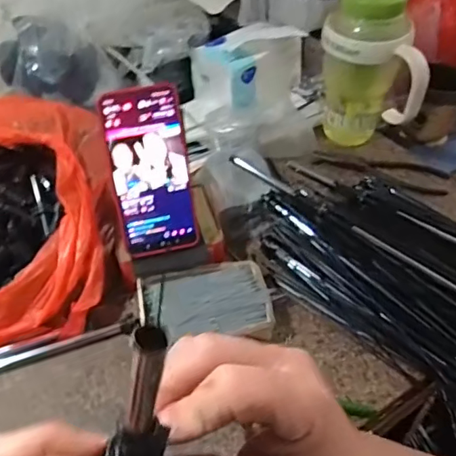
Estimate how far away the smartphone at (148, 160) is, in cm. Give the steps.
Opposite edges: (134, 87), (168, 252)
Real size parallel to the image plane: about 16.7 cm
Size in the image = sqrt((168 - 134)^2 + (252 - 87)^2) = 168 px
Focal length: about 520 px
Distance = focal length * real size / size in the image = 520 * 16.7 / 168 = 51.7 cm
